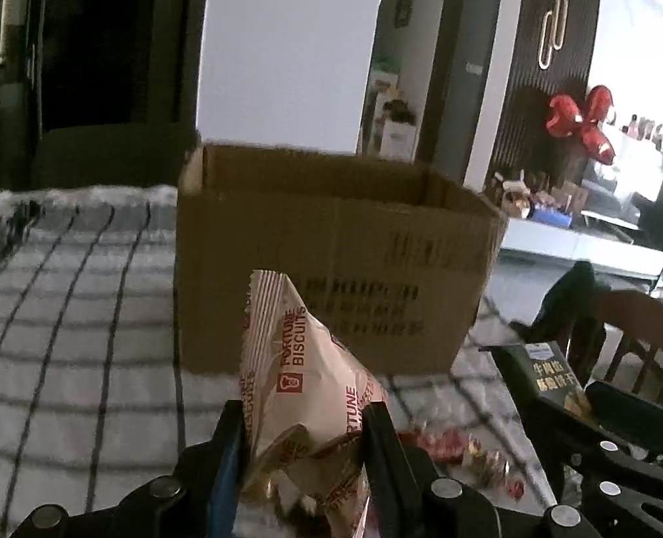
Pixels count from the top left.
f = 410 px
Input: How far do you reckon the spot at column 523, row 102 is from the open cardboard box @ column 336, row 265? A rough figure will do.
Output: 257 centimetres
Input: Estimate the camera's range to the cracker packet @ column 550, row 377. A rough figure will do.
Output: 17 centimetres
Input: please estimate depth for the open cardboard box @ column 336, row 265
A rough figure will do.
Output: 27 centimetres
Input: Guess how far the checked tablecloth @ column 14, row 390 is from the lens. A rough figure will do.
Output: 24 centimetres
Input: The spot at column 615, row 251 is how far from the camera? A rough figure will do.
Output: 246 centimetres
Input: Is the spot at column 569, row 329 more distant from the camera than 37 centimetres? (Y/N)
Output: Y
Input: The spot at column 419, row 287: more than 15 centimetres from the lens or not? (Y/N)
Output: Y
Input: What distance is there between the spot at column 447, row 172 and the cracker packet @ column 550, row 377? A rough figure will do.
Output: 319 centimetres
